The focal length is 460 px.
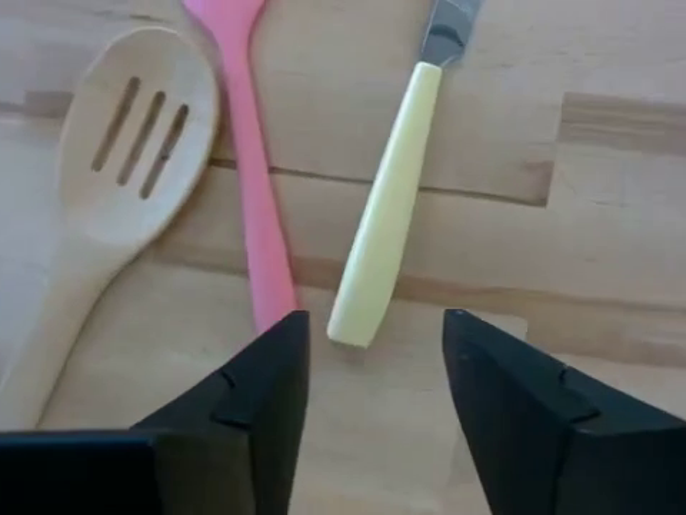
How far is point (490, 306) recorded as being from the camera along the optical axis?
18.4 centimetres

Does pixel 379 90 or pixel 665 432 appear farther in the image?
pixel 379 90

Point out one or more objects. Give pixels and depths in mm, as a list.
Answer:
- pale slotted wooden spoon [102, 170]: 193 mm
- solid pink spatula [250, 170]: 184 mm
- knife [386, 200]: 175 mm
- table [660, 186]: 172 mm

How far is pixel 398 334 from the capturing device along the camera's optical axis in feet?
0.621

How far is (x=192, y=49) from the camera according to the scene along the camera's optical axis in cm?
18.1

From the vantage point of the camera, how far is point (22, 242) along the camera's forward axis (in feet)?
0.666

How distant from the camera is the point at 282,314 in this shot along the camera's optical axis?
187 millimetres

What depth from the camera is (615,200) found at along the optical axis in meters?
0.175

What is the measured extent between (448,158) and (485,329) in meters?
0.101

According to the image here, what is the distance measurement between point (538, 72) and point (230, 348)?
16.4 centimetres

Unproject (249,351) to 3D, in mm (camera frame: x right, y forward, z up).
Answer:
(-17, 83, -17)

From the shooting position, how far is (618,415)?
6.1 cm

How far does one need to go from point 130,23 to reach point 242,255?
105 millimetres

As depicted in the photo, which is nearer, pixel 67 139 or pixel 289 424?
pixel 289 424

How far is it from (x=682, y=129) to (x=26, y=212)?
0.876 feet

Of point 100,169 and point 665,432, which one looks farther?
point 100,169

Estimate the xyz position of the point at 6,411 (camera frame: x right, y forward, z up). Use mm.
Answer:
(-155, 212, -71)

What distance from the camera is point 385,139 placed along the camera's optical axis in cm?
18.1
